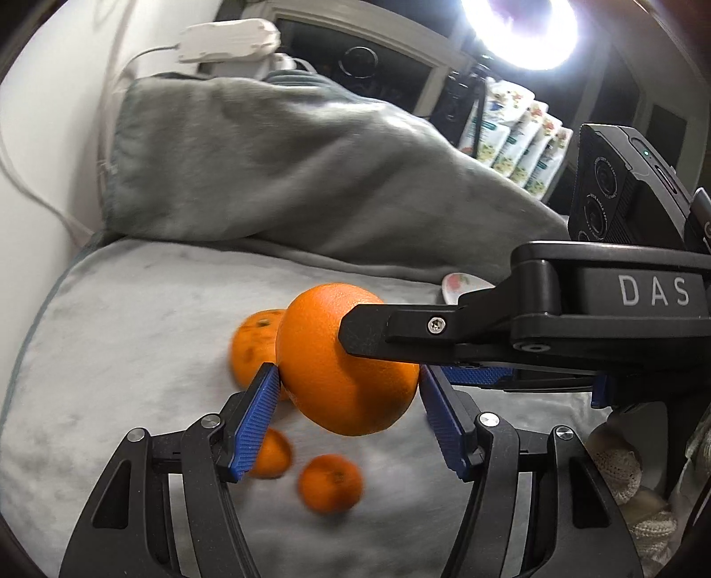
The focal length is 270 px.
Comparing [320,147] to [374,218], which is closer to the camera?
[320,147]

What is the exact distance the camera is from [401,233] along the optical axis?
339 mm

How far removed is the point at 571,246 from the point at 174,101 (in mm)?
331

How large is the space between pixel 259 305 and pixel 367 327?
191 millimetres

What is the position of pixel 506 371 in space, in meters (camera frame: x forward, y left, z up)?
(0.116, -0.078, -0.038)

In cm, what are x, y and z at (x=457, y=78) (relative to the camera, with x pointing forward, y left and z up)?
(27.8, -15.5, 31.4)

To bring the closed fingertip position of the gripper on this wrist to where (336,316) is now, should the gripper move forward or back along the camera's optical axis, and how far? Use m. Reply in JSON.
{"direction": "back", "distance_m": 0.021}

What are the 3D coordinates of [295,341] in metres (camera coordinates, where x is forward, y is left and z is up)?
(0.107, 0.022, -0.019)

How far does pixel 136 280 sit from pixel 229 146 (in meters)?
0.17

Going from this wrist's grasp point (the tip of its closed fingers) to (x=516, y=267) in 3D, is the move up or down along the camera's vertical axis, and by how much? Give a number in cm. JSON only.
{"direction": "up", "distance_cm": 4.0}

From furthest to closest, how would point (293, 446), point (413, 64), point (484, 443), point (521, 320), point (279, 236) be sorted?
point (413, 64)
point (279, 236)
point (293, 446)
point (484, 443)
point (521, 320)

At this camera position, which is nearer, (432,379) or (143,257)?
(432,379)

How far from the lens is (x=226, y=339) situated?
0.703 feet

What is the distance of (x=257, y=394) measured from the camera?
9.0 cm

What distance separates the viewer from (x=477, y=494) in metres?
0.05

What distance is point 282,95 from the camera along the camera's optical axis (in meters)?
0.20

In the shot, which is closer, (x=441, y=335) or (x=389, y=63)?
(x=441, y=335)

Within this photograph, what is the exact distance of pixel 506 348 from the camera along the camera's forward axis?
60 millimetres

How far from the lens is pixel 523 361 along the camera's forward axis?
56mm

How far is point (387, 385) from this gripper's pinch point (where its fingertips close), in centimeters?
3.4

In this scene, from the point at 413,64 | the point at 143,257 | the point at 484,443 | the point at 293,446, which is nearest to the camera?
the point at 484,443

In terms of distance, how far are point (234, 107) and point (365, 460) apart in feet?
1.10

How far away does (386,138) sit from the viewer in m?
0.26

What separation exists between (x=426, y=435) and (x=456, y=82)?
17.34 inches

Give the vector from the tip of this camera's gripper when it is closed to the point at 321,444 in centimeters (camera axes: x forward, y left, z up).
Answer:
(4.4, 2.1, -7.3)

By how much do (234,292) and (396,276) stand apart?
0.738 feet

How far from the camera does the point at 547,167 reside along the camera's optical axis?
18.71 inches
